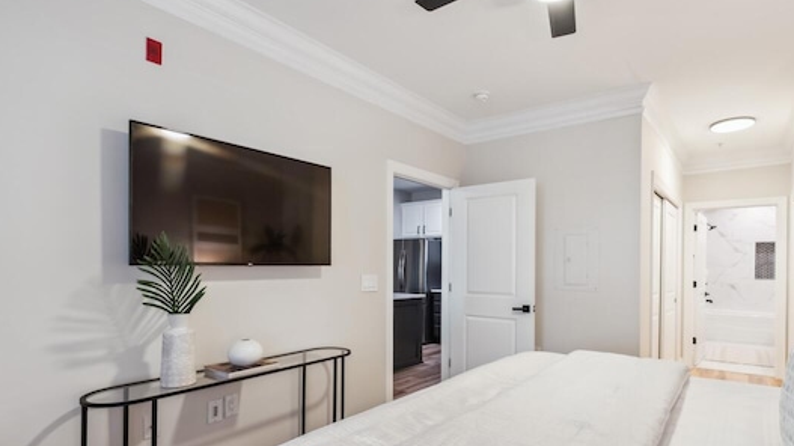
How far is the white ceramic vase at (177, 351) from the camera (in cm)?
183.7
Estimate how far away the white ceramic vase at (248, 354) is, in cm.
211.1
